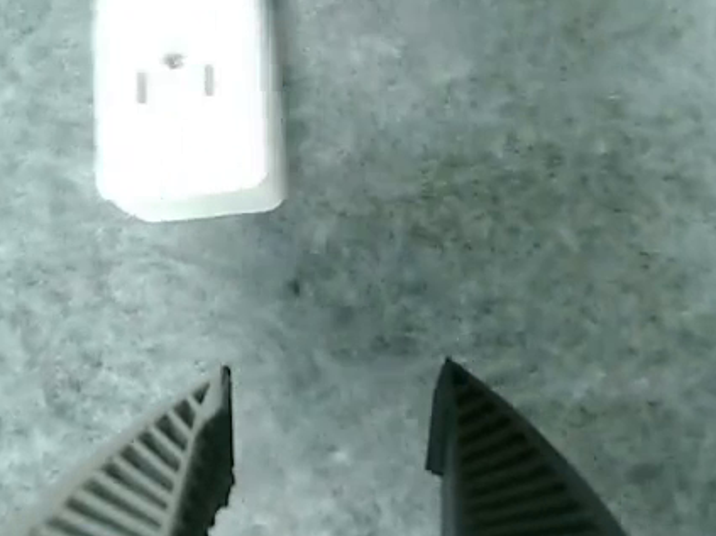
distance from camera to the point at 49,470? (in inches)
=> 6.0
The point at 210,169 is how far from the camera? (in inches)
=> 5.0
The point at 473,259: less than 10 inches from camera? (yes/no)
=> Yes.
